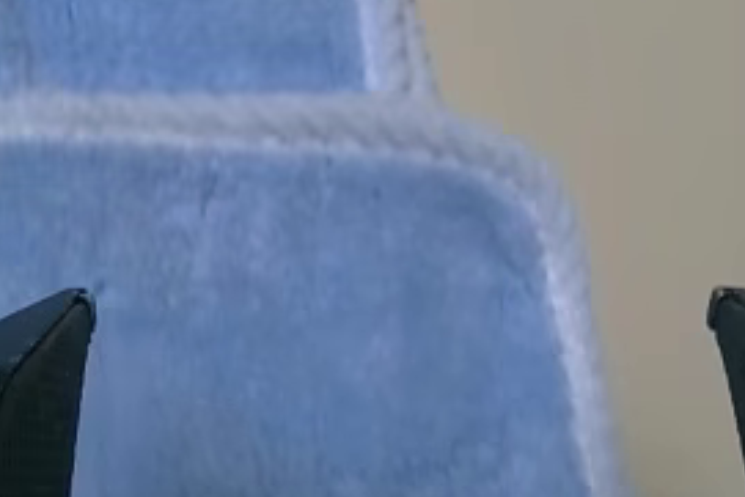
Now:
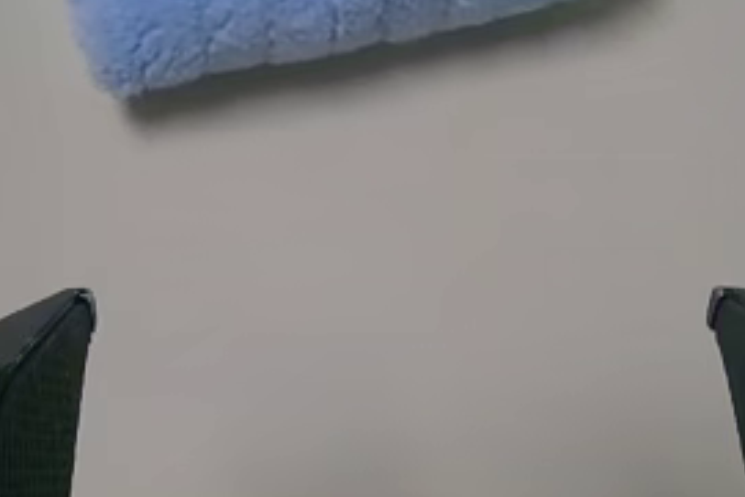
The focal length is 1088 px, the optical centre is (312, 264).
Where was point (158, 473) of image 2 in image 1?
out of view
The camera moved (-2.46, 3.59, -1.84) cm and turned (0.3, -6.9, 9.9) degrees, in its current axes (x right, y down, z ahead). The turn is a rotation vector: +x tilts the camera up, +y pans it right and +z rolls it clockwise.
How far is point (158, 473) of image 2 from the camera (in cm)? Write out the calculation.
Same point in image 1: out of view, so can't triangulate
Depth ≈ 22.4 cm
